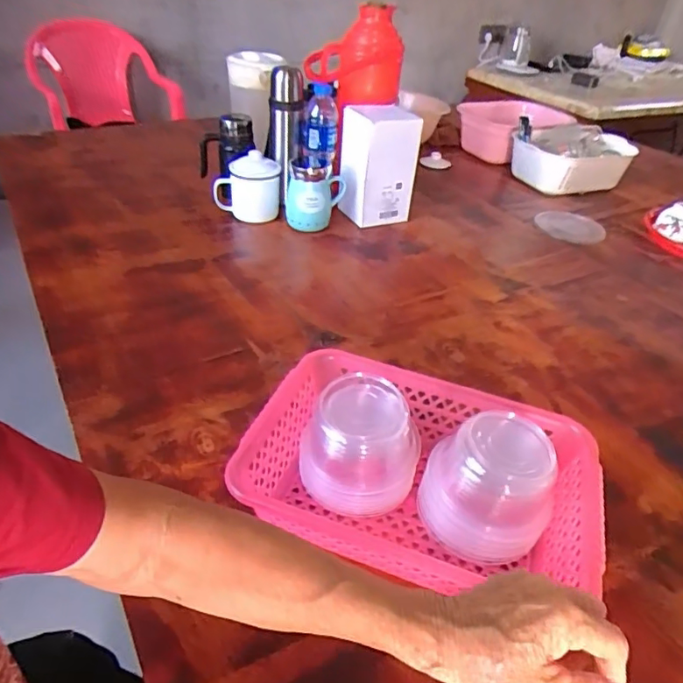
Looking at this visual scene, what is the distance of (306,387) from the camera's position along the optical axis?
577 mm

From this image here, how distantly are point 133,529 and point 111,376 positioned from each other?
1.199ft

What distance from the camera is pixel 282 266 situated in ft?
2.995

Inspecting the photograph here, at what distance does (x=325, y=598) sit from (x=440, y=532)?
0.667ft

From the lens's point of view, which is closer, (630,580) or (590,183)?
(630,580)

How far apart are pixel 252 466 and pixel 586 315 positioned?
0.619 metres

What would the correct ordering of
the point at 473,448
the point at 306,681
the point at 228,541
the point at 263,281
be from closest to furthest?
the point at 228,541 < the point at 306,681 < the point at 473,448 < the point at 263,281

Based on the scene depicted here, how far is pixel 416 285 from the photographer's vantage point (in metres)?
0.877

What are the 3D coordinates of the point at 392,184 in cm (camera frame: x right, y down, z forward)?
(9.8, -29.9, 102.0)

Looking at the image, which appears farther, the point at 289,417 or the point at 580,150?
the point at 580,150

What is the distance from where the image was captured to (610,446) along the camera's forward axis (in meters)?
0.616

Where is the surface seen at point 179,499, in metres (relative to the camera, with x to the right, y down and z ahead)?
(-0.107, 0.104, 0.354)

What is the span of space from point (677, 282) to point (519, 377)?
483 millimetres

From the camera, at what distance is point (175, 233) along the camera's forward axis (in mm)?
957

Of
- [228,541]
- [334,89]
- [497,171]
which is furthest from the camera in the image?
[497,171]

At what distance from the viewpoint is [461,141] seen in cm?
158.8

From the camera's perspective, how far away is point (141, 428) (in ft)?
1.936

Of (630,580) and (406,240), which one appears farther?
(406,240)

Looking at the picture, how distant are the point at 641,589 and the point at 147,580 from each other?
1.374 ft

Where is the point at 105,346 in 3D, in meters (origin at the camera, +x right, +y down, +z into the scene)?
(-0.303, 0.006, 0.689)

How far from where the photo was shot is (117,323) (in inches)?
28.70

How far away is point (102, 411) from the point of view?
1.996ft

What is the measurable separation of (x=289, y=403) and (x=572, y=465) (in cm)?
28.2
